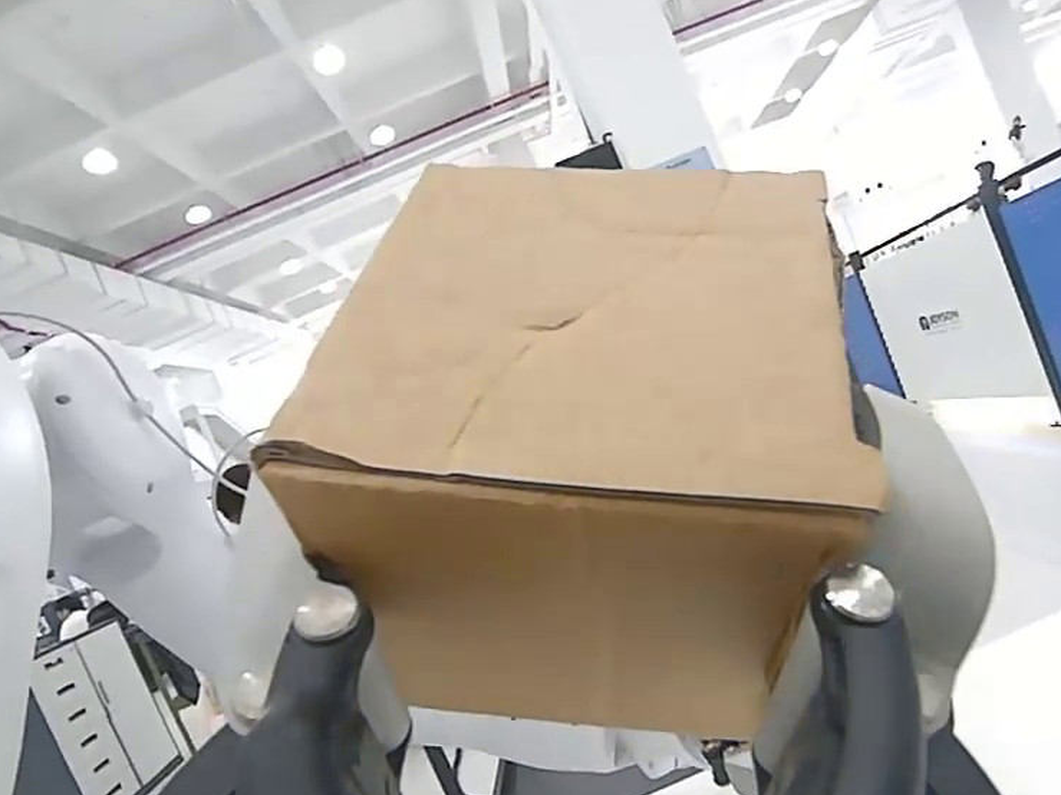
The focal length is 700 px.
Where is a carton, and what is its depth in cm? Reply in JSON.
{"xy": [582, 447], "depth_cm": 8.8}
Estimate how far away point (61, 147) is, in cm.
391.3
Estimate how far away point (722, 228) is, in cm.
11.7
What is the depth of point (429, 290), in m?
0.108
